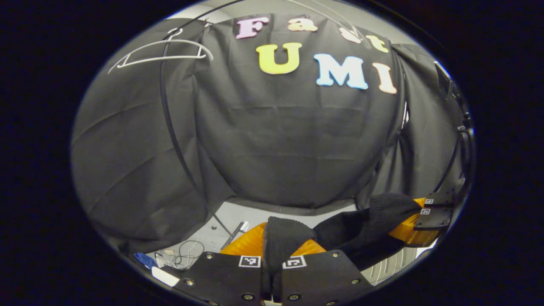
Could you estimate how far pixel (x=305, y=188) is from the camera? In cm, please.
About 98.3 cm from the camera.
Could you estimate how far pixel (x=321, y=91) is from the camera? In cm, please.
About 68.8 cm from the camera.
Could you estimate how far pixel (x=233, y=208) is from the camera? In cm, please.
About 111.0 cm from the camera.
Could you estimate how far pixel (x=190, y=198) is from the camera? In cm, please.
About 87.6 cm from the camera.
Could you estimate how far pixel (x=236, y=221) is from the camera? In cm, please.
About 97.7 cm from the camera.
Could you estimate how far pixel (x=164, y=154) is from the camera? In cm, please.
About 68.9 cm from the camera.
